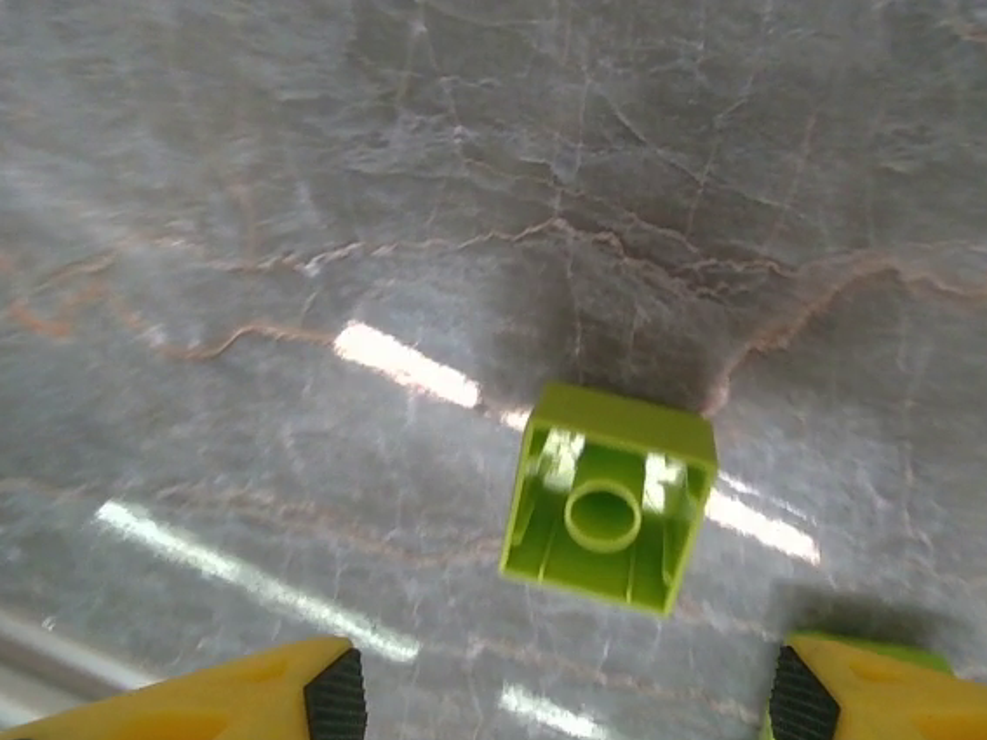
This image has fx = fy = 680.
Q1. If the gripper moves 0.02 metres in the direction it points, is it still short of the square green lego located at [606, 502], or not?
A1. yes

